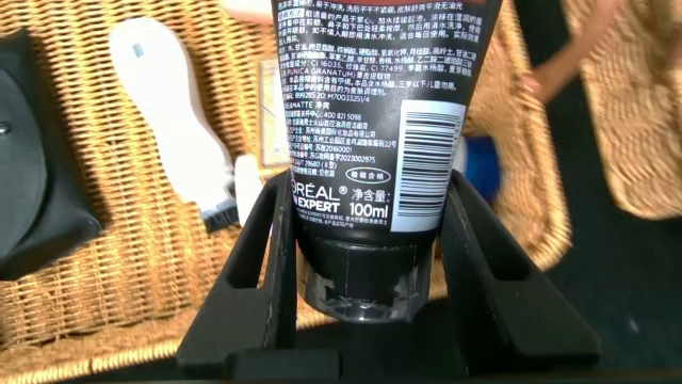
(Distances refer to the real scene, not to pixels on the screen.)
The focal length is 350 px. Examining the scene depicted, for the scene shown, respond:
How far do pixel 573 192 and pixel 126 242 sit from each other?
12.91 inches

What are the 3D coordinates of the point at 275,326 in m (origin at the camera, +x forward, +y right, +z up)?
(0.070, -0.012, -0.028)

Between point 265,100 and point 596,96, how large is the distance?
0.236m

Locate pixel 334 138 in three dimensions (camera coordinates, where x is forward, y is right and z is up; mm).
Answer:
(87, 0, 13)

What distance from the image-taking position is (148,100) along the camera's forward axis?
22.2cm

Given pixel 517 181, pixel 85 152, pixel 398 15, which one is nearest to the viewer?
pixel 398 15

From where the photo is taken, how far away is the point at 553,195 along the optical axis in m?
0.186

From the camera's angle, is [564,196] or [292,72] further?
[564,196]

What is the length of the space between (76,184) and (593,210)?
367 mm

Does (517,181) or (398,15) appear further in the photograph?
(517,181)

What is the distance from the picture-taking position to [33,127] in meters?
0.230

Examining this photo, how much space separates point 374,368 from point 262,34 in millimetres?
257

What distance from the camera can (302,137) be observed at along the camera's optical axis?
91 mm

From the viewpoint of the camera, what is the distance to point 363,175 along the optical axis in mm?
88

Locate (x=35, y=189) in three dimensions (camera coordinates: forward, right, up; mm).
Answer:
(225, -197, 1)

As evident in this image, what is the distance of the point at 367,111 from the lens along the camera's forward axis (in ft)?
0.274

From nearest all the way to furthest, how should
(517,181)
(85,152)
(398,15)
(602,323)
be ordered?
(398,15) → (517,181) → (602,323) → (85,152)

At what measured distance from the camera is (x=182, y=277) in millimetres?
250

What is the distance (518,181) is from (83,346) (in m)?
0.291

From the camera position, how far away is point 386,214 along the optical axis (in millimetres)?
91

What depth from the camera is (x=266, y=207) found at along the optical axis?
0.336ft

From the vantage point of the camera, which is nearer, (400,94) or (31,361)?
(400,94)

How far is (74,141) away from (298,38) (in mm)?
256
